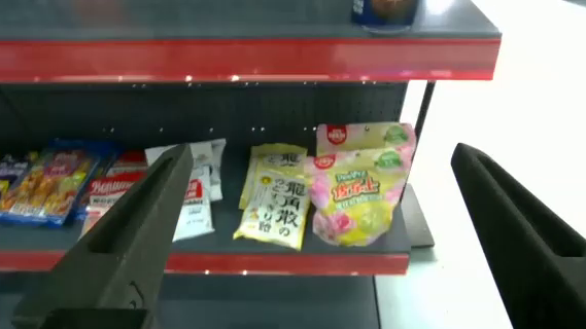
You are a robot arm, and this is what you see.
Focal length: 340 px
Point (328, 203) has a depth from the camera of 57.0 cm.
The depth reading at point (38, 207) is 67.6 cm.
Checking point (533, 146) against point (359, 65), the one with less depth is point (359, 65).
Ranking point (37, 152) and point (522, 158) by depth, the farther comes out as point (522, 158).
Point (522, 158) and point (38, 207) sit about 167.1 cm from each other.
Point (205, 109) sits 74.8 cm from the camera.
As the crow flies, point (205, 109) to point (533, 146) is 145.1 cm.
